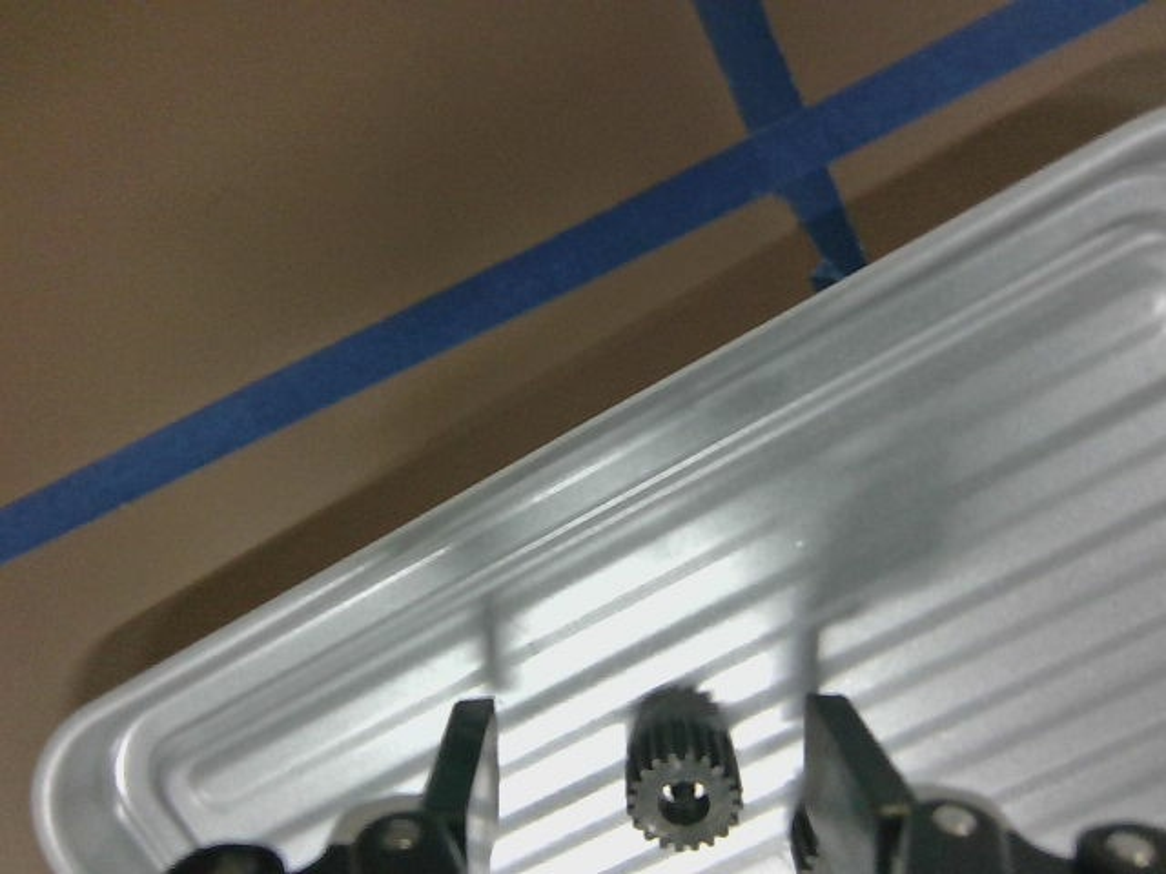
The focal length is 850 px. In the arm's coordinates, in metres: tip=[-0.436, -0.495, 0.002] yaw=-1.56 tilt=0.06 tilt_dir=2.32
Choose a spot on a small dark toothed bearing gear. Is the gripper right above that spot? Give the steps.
Small dark toothed bearing gear: at (682, 763)
Where the gripper would land: (649, 741)
Offset right in the picture ≈ 0.006 m
Offset up in the picture ≈ 0.000 m
Picture right, in the arm's axes = (cos(yaw), sin(yaw)) = (cos(-1.56), sin(-1.56)) = (0.011, -1.000)
Picture up, in the arm's axes = (-sin(yaw), cos(yaw)) = (1.000, 0.011)
Move = offset right × picture right + offset up × picture up = 0.006 × (0.011, -1.000) + 0.000 × (1.000, 0.011) = (0.000, -0.006) m
Goal = tip + move = (-0.436, -0.495) + (0.000, -0.006) = (-0.436, -0.501) m
Length of the move = √(0.000² + (-0.006)²) = 0.006 m
Lined up (within 0.02 m)? 0.006 < 0.02, so yes
